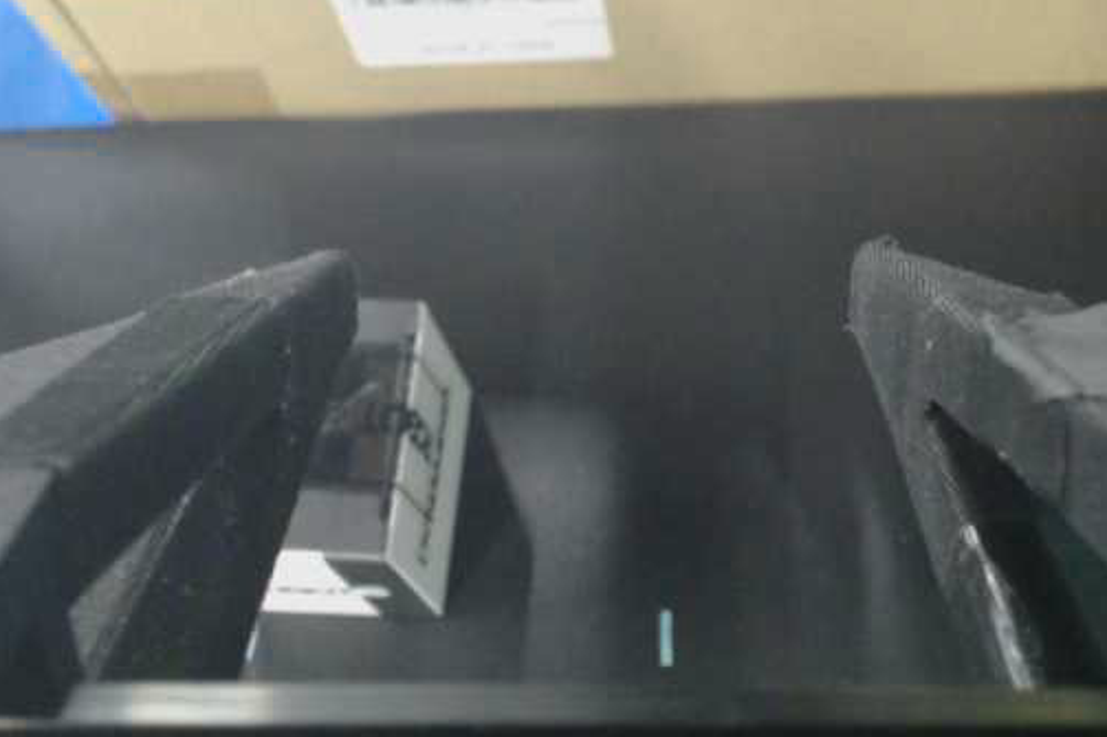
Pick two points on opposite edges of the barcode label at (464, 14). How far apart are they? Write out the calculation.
Actual size ~ 6.8 cm
Endpoints: (339, 19), (603, 9)
Size in pixels = sqrt((603 - 339)**2 + (19 - 9)**2) = 264 px
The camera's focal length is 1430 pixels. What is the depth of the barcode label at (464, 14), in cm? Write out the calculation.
Distance from the camera = focal length * actual size / size in pixels = 1430 * 6.8 / 264 = 36.8 cm
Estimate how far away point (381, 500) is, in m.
0.295
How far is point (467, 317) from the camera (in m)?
0.373
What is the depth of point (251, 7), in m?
0.367
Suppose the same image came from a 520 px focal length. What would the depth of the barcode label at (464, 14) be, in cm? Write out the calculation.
Distance from the camera = focal length * actual size / size in pixels = 520 * 6.8 / 264 = 13.4 cm
